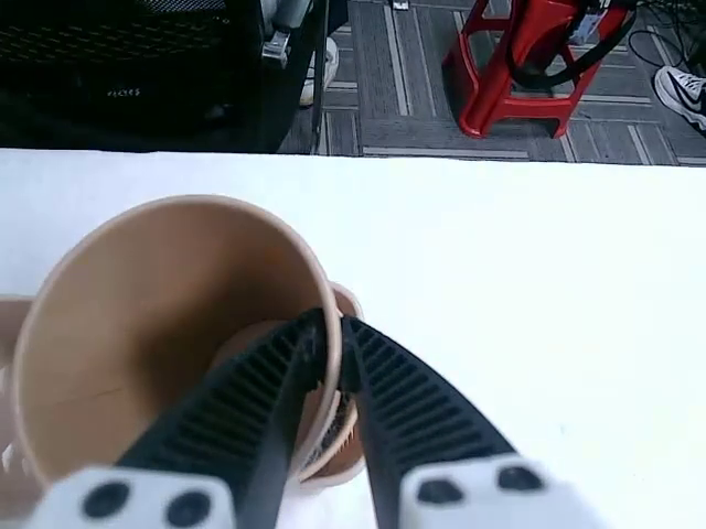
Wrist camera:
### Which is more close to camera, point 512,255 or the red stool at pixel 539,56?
In the depth comparison of point 512,255 and the red stool at pixel 539,56, the closer one is point 512,255.

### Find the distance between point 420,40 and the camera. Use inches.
In camera coordinates, point 420,40 has a depth of 61.1 inches.

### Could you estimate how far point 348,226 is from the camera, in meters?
Measured from the camera, point 348,226 is 0.387 meters away.

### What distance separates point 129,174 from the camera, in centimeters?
The distance between the lens and point 129,174 is 38.7 centimeters.

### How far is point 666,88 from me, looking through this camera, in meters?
The range from the camera to point 666,88 is 1.627 meters.

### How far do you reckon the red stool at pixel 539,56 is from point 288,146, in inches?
In the real scene, the red stool at pixel 539,56 and point 288,146 are separated by 26.7 inches, point to point.

